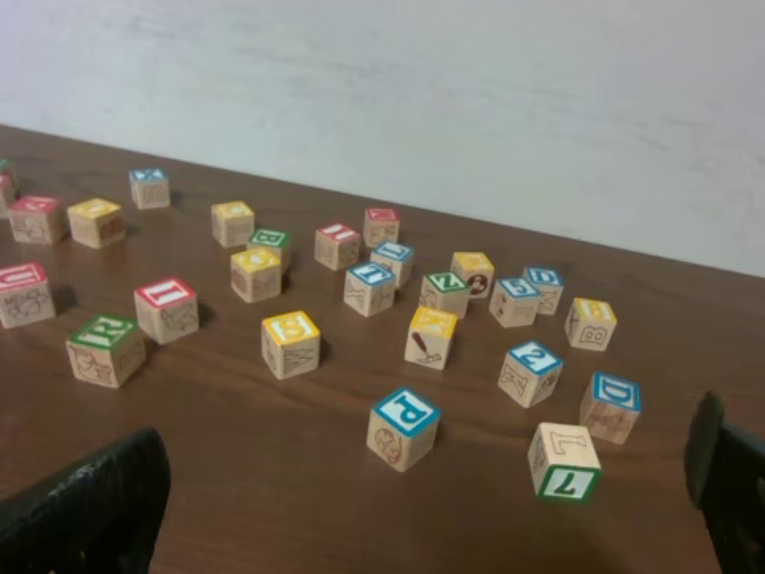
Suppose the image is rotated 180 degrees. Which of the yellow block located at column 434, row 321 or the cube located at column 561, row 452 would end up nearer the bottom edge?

the yellow block

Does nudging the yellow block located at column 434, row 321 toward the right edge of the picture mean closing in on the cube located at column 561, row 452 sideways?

yes

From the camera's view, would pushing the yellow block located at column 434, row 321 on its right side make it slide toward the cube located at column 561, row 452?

no

